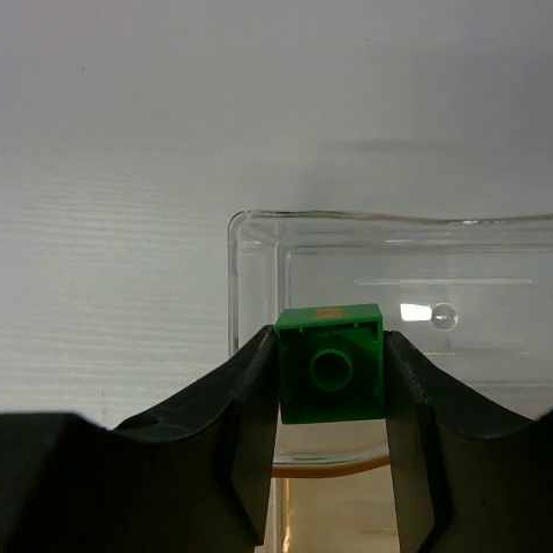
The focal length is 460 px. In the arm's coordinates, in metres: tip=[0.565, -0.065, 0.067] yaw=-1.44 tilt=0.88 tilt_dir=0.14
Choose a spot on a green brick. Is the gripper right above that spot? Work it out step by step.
Green brick: pixel (331, 346)
Going straight down, the gripper lands at: (331, 338)
Gap right in the image ≈ 0.000 m
Gap up in the image ≈ 0.000 m
Image right, in the arm's axes = (cos(yaw), sin(yaw)) = (cos(-1.44), sin(-1.44)) = (0.130, -0.991)
Image up, in the arm's axes = (-sin(yaw), cos(yaw)) = (0.991, 0.130)
Move = gap right · image right + gap up · image up = 0.000 · (0.130, -0.991) + 0.000 · (0.991, 0.130) = (0.000, 0.000) m
New position = tip + move = (0.565, -0.065) + (0.000, 0.000) = (0.565, -0.065) m
Length of the move = √(0.000² + 0.000²) = 0.000 m
Lined up (within 0.02 m)? 0.000 < 0.02, so yes
